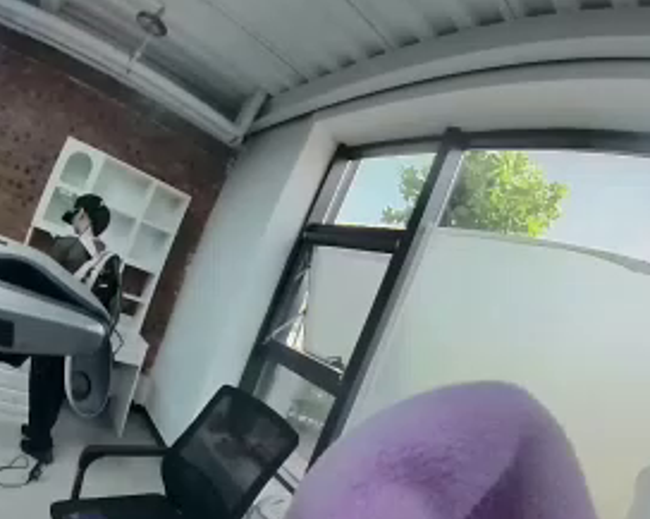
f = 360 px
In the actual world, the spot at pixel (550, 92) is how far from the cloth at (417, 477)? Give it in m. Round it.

roughly 1.79 m

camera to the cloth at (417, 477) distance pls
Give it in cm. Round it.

roughly 9 cm

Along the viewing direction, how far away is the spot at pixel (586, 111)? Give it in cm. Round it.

roughly 136 cm

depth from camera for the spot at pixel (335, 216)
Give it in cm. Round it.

roughly 266 cm

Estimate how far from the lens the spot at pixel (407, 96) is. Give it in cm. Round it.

roughly 195 cm

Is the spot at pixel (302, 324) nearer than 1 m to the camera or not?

no

